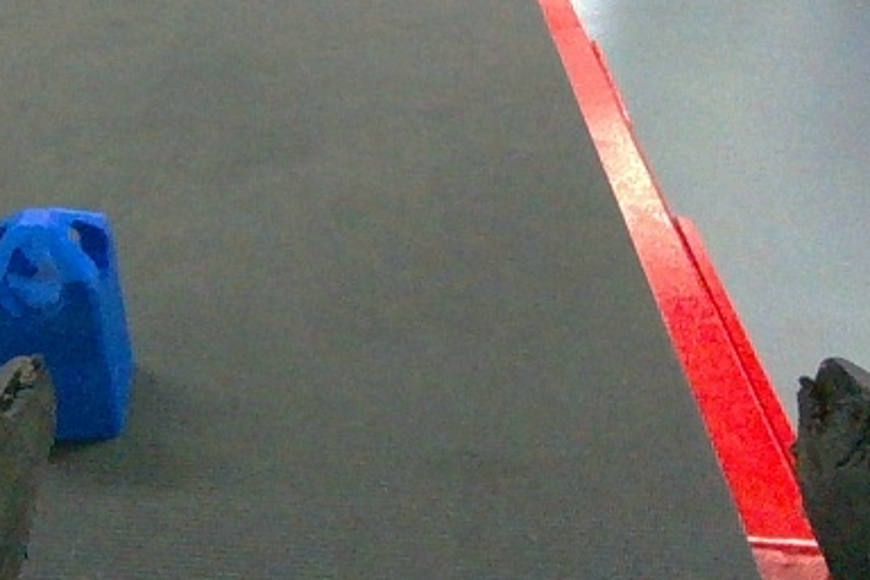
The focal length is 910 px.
Lateral shift needed to align the end effector with the block seen at (x=60, y=320)? Give it in millimetres. Roughly is fine.
Answer: left: 112
How far is it, along the gripper's heading, from the fingertips to the block seen at (x=60, y=320)? Give it in millimetres. Roughly is fine. Leave out the unit.
Answer: 183
